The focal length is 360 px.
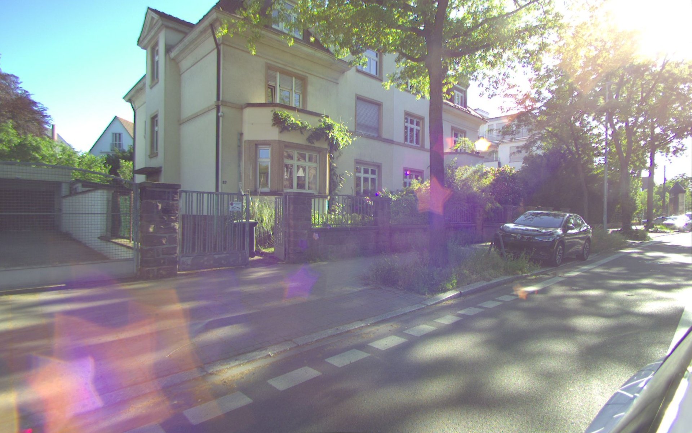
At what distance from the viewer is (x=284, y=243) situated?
936 centimetres

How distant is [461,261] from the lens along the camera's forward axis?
27.0 ft

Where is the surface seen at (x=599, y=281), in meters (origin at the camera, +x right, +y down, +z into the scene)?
(5.92, 1.52, 8.22)

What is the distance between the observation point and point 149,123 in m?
17.4

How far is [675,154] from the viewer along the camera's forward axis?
107ft

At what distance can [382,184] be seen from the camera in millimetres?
19261

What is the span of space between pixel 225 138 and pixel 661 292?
12.9m

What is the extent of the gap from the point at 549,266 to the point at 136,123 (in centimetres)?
2284

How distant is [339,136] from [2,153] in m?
24.5

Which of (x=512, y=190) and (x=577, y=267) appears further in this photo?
(x=512, y=190)

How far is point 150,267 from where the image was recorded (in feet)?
22.6

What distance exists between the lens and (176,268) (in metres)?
7.23

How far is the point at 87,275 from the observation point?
20.9 ft

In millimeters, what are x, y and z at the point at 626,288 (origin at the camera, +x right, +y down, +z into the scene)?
(5859, 1508, 7352)

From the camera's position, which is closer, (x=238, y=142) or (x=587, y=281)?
(x=587, y=281)

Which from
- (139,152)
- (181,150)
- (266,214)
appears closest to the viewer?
(266,214)

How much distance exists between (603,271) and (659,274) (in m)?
1.13

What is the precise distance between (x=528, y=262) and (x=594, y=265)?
9.11 ft

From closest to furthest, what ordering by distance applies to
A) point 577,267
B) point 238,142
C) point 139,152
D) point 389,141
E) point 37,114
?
1. point 577,267
2. point 238,142
3. point 389,141
4. point 139,152
5. point 37,114

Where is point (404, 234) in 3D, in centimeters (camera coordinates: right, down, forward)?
(218, 74, 1243)

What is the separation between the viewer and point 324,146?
14872 millimetres

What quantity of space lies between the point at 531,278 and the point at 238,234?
23.1 feet

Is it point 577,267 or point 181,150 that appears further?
point 181,150
